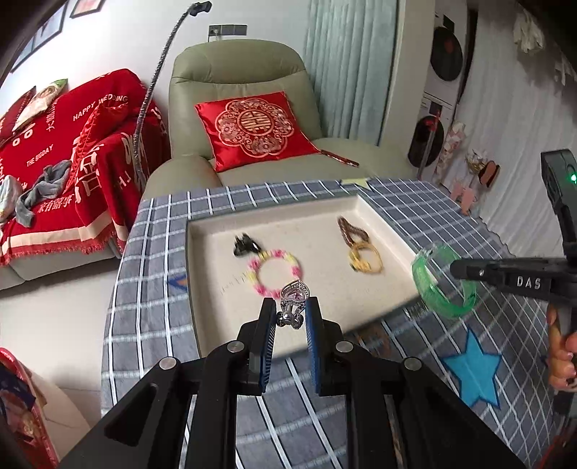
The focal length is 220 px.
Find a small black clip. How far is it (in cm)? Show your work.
Location: (246, 245)
Endpoints: (234, 245), (257, 243)
Span in the image = √((257 − 234)² + (245 − 243)²) = 23 px
Real span ≈ 3.0 cm
Distance = focal length × real span ÷ span in the image = 220 × 3.0 ÷ 23 = 28.7 cm
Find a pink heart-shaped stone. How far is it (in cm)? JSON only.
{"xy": [293, 305], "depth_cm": 12.9}
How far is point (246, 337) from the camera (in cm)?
8.5
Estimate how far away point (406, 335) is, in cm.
22.1
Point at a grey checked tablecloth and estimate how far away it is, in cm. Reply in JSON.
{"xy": [426, 202], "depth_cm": 46.4}
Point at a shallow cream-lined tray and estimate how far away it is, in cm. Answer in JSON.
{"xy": [202, 296], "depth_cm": 23.7}
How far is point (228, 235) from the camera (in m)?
0.318
